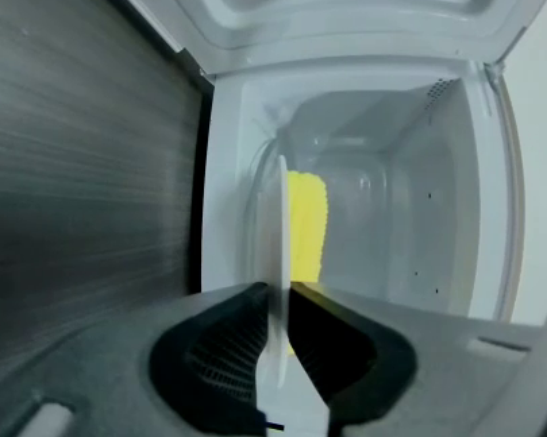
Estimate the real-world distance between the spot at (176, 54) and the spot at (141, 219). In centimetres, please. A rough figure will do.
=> Best guess: 12 centimetres.
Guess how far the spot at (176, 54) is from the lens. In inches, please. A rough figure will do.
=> Roughly 4 inches.
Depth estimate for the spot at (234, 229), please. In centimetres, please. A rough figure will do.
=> Approximately 15 centimetres.
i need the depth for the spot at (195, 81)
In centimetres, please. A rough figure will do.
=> About 14 centimetres from the camera.
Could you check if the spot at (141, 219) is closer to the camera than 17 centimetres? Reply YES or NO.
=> YES.
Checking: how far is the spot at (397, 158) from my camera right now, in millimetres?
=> Roughly 299 millimetres.
